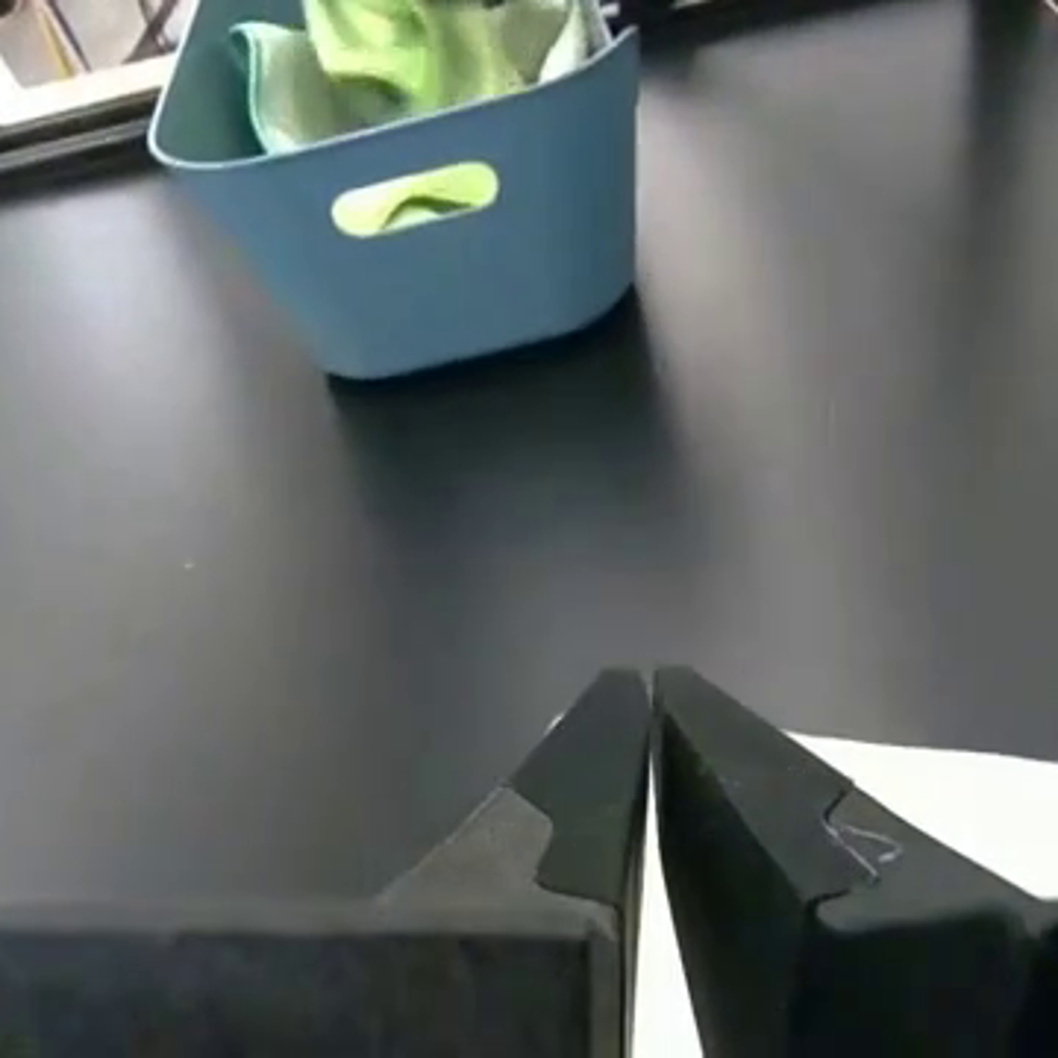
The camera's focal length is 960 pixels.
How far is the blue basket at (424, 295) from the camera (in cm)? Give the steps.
Real size ≈ 16.2 cm
Edges: (185, 187), (632, 194)
Size in pixels = sqrt((632 - 185)^2 + (194 - 187)^2) = 447 px
Depth = focal length * real size / size in pixels = 960 * 16.2 / 447 = 34.8 cm
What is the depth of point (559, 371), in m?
0.40
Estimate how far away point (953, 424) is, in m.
0.34
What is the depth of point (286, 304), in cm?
37.9
